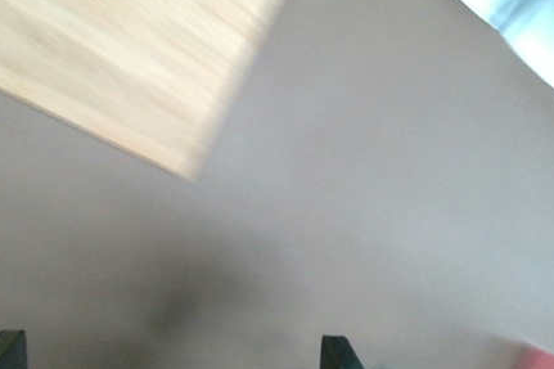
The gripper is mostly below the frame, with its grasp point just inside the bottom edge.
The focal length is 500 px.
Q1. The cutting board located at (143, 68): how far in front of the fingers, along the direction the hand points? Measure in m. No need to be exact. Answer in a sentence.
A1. Looking down the gripper's axis, the fingertips are behind the cutting board located at (143, 68) by 0.32 meters.

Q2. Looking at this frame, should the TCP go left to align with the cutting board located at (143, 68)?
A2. yes

